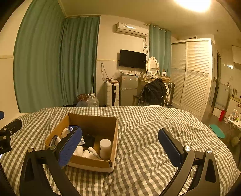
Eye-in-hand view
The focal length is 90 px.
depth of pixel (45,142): 0.200 m
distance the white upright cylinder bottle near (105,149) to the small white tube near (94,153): 0.080 m
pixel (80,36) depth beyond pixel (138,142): 1.463 m
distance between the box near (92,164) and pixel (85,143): 0.130 m
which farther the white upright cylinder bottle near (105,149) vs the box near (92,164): the white upright cylinder bottle
